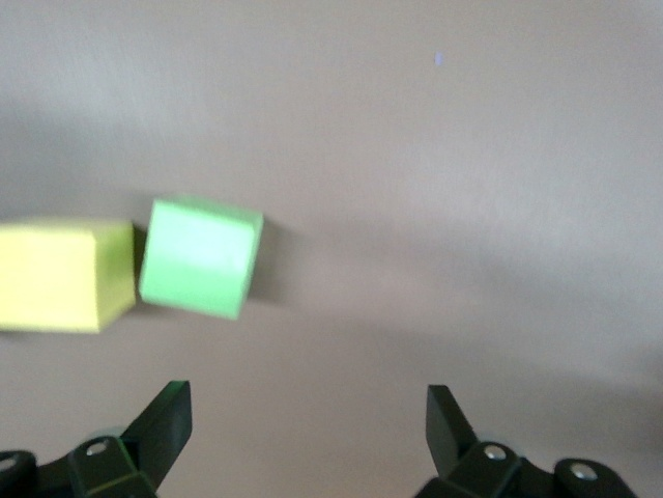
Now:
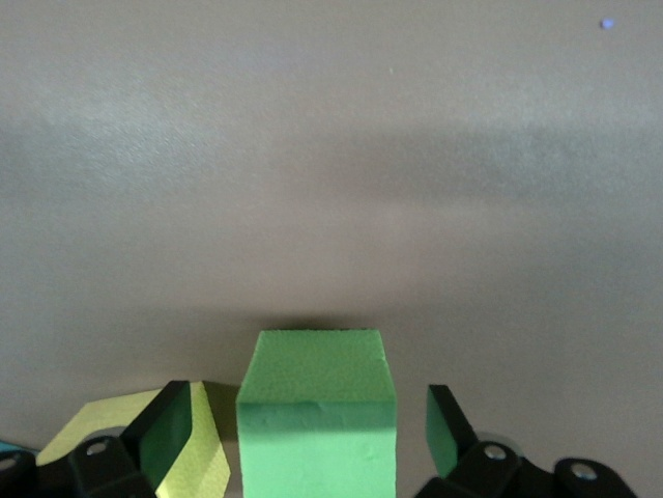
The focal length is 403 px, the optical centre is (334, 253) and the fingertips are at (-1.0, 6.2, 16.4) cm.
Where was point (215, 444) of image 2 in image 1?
[128, 263]
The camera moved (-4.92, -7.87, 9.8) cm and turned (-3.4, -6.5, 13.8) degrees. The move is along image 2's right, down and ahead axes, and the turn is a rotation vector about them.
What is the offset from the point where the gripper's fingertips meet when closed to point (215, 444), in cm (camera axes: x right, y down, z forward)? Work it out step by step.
In image 1: (128, 263)
Lens distortion: small
With the camera's turn undone = (128, 263) rotated by (3.4, 6.5, -13.8) degrees = (188, 280)
Disparity in y = 280 − 444 = -164 px
Pixels from centre = 280 − 253 = 27 px
Depth = (focal length × move down − pixels from centre × move ahead) ÷ disparity = (403 × (-7.87) − 27 × 9.8) ÷ (-164) = (-3171.61 − 264.6) ÷ (-164) = -3436.21 ÷ (-164) = 21.0 cm
Right of the camera = (x − centre x) × depth ÷ focal length = (215 − 334) × 21.0 ÷ 403 = -6.2 cm
Down from the camera = (y − centre y) × depth ÷ focal length = (444 − 253) × 21.0 ÷ 403 = 10.0 cm
From the fingertips = (right, down, depth) − fingertips = (-6.2, 10.0, 21.0) − (-1.0, 6.2, 16.4) = (-5.2, 3.8, 4.6) cm
Would closing now pinch that exact spot? no
